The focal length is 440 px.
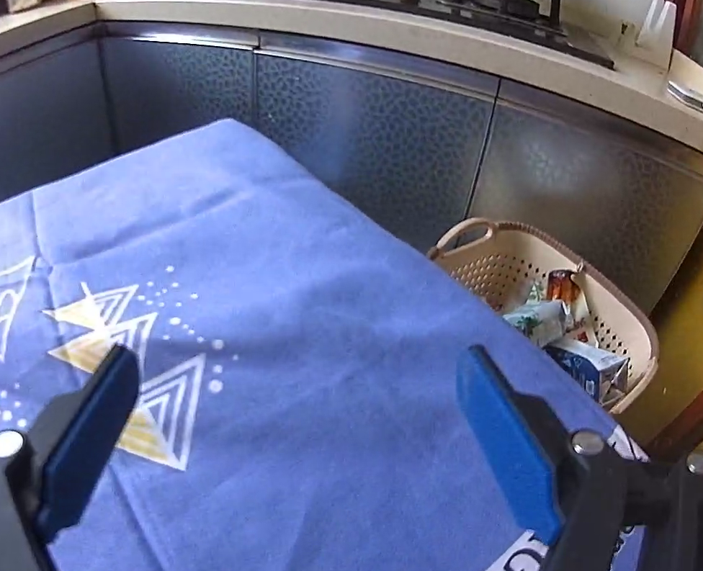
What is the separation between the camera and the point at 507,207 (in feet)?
2.062

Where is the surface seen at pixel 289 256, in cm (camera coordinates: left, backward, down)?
(4.4, -31.2, -2.0)

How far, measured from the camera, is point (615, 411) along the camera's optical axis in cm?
36.2

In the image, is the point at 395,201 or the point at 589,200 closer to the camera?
the point at 589,200

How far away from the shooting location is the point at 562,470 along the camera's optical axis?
74mm

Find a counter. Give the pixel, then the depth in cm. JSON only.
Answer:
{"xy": [362, 23], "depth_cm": 52.0}

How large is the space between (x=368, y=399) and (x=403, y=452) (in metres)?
0.036

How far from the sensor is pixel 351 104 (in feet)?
2.039

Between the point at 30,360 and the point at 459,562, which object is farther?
the point at 30,360

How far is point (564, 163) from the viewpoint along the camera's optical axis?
1.809ft

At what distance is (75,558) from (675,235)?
751mm

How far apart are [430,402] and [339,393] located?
5.3 centimetres

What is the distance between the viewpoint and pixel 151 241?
12.18 inches

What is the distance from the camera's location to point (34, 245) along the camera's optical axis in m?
0.288

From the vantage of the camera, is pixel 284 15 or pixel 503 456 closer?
pixel 503 456

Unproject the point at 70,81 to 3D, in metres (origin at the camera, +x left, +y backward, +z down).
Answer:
(0.543, -0.673, -0.392)

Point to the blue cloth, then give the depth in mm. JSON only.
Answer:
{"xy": [254, 289], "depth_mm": 288}

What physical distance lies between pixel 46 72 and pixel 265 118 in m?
0.442

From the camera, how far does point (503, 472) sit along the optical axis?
0.089m
